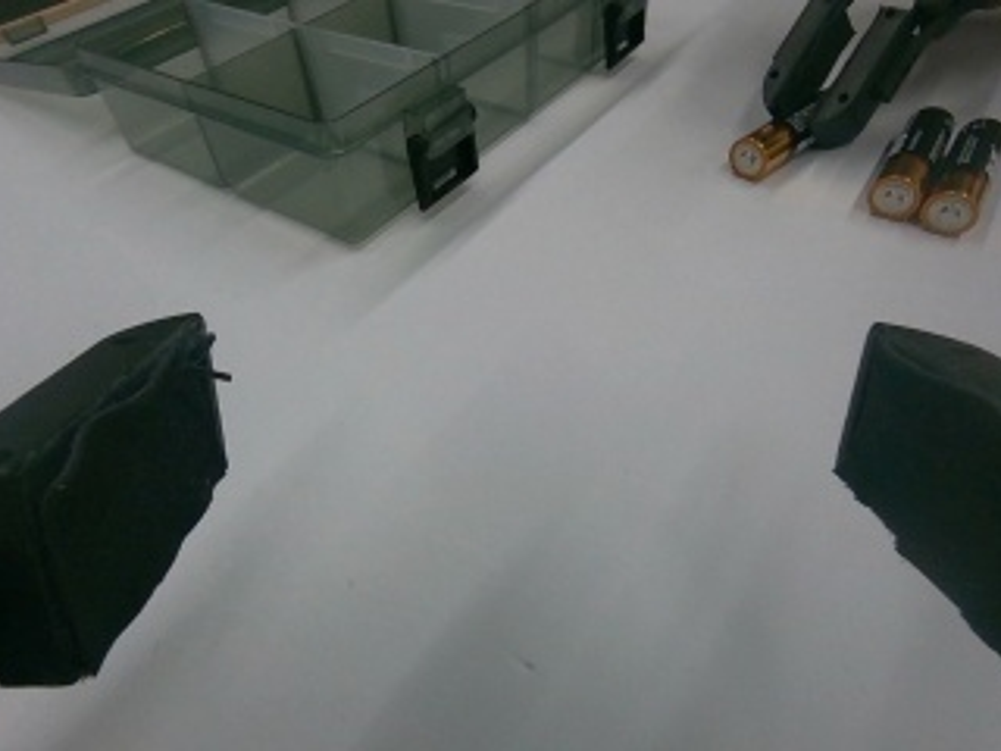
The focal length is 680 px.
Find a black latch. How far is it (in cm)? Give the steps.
Location: (442, 120)
Endpoints: (437, 100), (448, 193)
Apparent size = √((448 - 437)² + (193 - 100)²) = 94 px
Physical size ≈ 3.0 cm
Depth = focal length · physical size / apparent size = 680 · 3.0 / 94 = 21.7 cm
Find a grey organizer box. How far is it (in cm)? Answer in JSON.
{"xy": [295, 132], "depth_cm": 18.6}
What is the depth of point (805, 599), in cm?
12.8
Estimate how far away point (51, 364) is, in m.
0.187
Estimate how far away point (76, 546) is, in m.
0.066
